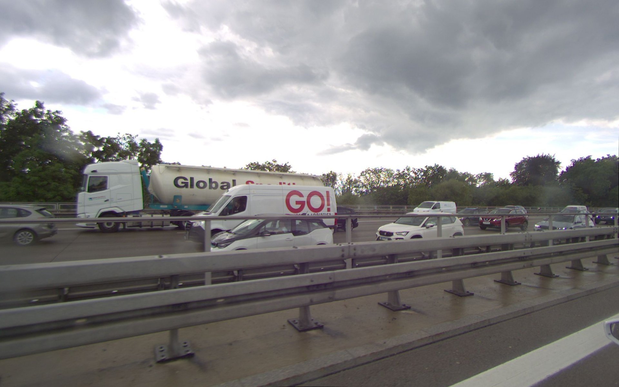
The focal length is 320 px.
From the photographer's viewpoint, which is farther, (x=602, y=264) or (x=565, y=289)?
(x=602, y=264)

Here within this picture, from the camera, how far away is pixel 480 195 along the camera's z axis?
7982cm

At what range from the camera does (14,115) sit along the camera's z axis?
2892 cm

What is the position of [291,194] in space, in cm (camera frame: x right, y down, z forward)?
(-93, -7, 1440)

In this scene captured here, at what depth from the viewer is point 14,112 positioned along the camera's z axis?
29.1 metres

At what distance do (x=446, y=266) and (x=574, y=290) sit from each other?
8.54ft

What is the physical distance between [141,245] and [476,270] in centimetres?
1200

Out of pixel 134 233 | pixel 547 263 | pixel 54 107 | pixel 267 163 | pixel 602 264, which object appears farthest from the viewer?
pixel 267 163

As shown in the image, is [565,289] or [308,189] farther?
[308,189]

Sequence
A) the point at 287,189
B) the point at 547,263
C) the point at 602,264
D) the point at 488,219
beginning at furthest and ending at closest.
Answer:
the point at 488,219 → the point at 287,189 → the point at 602,264 → the point at 547,263

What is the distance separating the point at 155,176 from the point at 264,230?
12348mm

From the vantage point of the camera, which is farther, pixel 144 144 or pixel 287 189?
pixel 144 144

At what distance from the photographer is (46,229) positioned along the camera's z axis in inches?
504

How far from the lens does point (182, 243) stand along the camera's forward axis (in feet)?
43.2

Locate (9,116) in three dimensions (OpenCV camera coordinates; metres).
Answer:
(-30.08, -7.61, 31.60)

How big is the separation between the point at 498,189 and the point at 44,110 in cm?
8060

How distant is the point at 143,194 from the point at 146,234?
3.70 m

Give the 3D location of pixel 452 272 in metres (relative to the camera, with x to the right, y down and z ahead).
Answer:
(1.91, 0.99, 4.30)

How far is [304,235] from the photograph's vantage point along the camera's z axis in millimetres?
9640

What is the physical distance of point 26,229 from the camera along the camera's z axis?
12588 mm

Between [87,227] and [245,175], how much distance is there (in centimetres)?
910

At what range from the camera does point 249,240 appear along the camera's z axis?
877 centimetres

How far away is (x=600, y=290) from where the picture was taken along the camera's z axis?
5289mm
